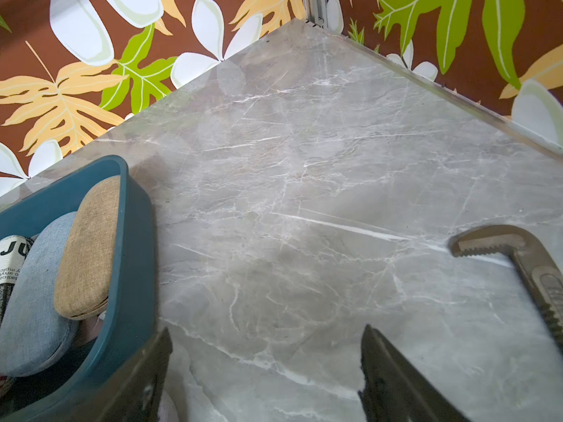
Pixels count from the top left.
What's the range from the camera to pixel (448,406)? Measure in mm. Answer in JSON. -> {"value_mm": 65}
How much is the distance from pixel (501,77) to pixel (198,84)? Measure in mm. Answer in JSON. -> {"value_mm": 466}
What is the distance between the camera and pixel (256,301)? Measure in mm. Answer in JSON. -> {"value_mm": 222}
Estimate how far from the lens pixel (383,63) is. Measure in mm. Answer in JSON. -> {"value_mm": 351}
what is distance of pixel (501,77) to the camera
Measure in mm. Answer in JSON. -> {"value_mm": 294}
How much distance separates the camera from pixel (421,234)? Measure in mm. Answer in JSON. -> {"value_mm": 220}
